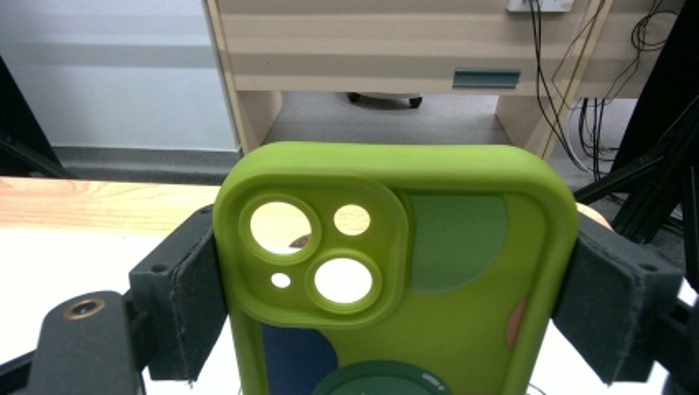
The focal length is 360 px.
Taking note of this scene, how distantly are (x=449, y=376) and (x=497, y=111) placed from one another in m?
1.94

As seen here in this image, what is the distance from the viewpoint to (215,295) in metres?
0.08

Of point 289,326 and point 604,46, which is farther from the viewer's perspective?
point 604,46

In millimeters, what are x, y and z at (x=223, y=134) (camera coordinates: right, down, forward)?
(-496, -248, 1419)

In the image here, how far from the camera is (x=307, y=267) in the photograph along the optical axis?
8.0 cm

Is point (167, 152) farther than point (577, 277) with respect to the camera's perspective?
Yes

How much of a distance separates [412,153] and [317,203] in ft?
0.07

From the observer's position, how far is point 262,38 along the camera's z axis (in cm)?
119.9

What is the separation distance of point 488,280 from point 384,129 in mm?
1693

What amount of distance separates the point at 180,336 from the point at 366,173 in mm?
46

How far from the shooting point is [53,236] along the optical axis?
0.28 metres

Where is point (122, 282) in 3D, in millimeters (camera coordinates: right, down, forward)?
(-155, 59, 244)

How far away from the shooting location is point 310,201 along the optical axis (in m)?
0.07

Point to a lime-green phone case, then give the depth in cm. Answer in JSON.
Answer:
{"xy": [429, 328], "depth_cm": 8.5}

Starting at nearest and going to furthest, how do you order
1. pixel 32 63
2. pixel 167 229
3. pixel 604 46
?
pixel 167 229
pixel 604 46
pixel 32 63

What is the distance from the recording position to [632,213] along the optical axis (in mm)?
1055

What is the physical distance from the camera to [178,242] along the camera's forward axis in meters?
0.07

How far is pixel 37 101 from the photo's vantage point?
4.559 ft
